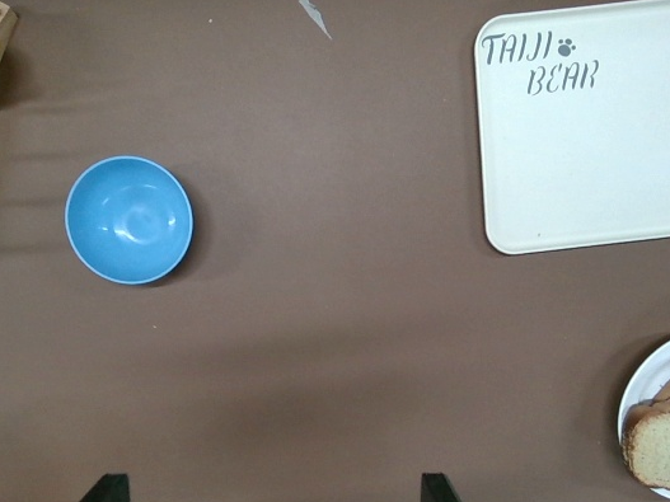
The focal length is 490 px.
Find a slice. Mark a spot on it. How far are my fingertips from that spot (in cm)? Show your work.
Where the fingertips would meet: at (276, 484), depth ≈ 16.4 cm
Slice: at (666, 435), depth ≈ 56.2 cm
Ahead = object depth - fingertip depth = 56.2 - 16.4 = 39.8 cm
Right of the fingertips ≈ 42.4 cm
Down from the fingertips ≈ 9.6 cm
Total distance = √(ahead² + right² + down²) = √(39.8² + 42.4² + 9.6²) = 58.9 cm
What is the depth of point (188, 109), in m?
0.553
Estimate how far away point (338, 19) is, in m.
0.544
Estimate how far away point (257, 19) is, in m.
0.543
